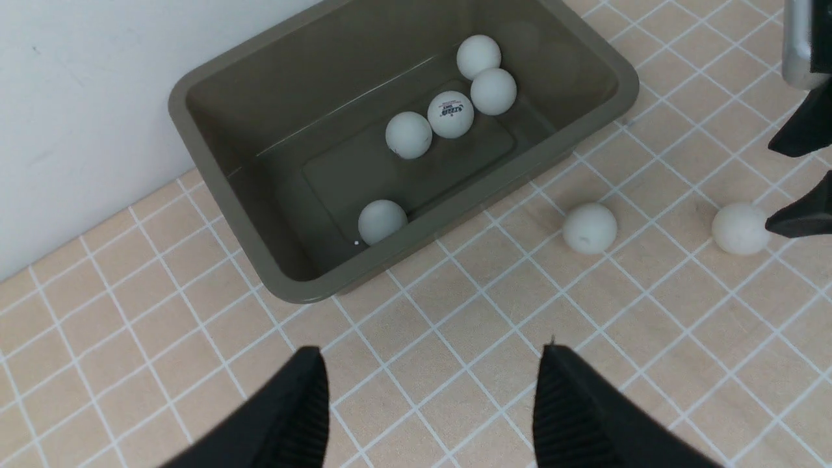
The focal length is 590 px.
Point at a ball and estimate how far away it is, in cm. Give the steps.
Location: (590, 226)
Opposite edges: (562, 228), (617, 228)
Size in pixels = 617 − 562 = 55 px
True size ≈ 4.0 cm
Distance from the camera = focal length × true size / size in pixels = 590 × 4.0 / 55 = 42.9 cm
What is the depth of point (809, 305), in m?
0.43
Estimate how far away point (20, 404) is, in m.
0.46
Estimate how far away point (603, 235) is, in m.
0.44
